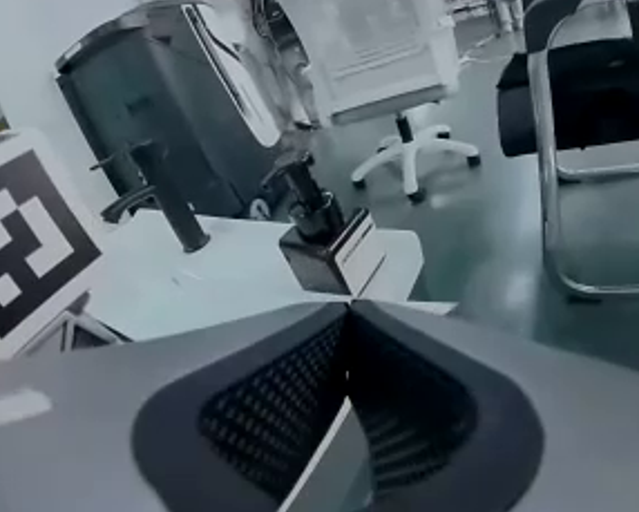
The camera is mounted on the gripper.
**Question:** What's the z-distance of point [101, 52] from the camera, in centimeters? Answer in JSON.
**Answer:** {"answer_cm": 100.4}

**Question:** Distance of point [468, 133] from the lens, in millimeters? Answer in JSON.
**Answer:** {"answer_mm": 1408}

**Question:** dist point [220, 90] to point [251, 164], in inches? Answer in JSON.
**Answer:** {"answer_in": 13.9}

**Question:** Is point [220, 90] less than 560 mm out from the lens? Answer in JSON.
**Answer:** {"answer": false}

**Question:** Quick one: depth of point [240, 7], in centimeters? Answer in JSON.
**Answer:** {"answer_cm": 195.8}

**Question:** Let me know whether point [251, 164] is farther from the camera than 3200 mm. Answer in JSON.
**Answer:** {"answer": false}

